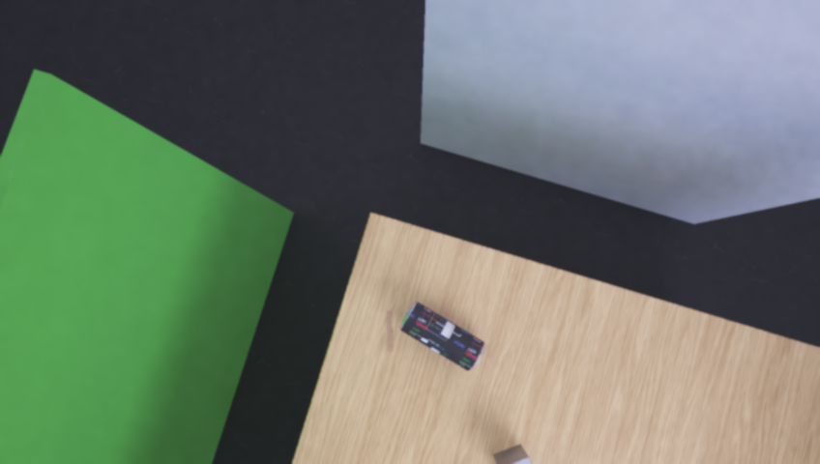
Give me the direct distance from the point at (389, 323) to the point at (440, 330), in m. 0.09 m.
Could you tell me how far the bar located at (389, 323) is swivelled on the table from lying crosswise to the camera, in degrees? 88 degrees.
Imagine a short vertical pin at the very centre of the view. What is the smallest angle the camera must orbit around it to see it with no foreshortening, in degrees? 85 degrees.
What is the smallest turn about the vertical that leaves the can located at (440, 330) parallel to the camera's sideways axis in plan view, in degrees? 31 degrees.
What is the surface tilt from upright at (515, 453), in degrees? 0 degrees.
